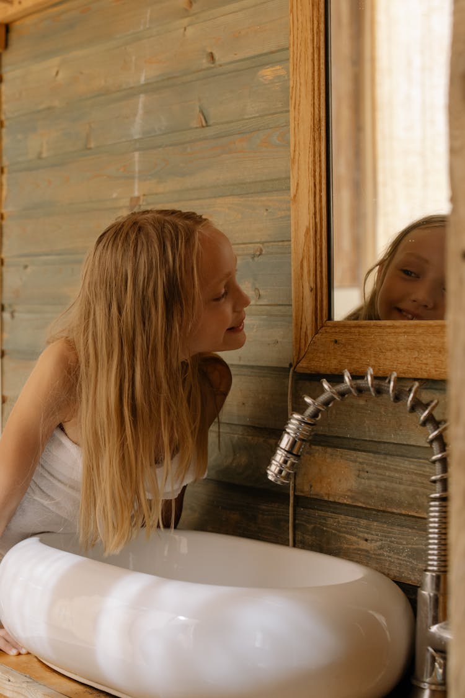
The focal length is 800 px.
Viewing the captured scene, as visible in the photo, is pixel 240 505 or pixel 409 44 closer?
pixel 409 44

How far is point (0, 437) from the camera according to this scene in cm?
137

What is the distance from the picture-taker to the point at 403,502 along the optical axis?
1.25 meters

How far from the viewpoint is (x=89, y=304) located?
1331mm

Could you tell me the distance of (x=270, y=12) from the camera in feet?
4.75

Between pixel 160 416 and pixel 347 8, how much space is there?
28.9 inches

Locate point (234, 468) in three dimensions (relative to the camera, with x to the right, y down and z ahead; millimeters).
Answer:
(4, 230, 1537)

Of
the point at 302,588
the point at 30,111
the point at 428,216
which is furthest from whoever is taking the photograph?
the point at 30,111

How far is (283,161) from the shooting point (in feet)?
4.70

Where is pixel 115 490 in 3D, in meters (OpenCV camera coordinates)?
(-0.19, 0.22, 1.26)

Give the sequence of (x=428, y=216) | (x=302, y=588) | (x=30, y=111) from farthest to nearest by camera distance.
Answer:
(x=30, y=111)
(x=428, y=216)
(x=302, y=588)

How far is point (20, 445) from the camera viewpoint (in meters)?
1.29

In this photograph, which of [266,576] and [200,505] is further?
[200,505]

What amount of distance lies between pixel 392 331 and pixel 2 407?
118 cm

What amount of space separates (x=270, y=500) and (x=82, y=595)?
50cm

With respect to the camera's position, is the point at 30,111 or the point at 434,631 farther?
the point at 30,111

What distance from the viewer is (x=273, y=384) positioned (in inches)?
57.8

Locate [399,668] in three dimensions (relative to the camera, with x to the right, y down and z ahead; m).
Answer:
(0.22, 0.41, 1.03)

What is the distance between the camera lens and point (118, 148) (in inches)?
69.3

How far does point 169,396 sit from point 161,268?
0.21 metres

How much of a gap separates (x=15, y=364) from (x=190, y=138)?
0.78m

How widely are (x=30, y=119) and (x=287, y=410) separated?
42.6 inches

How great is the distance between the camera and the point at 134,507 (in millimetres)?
1309
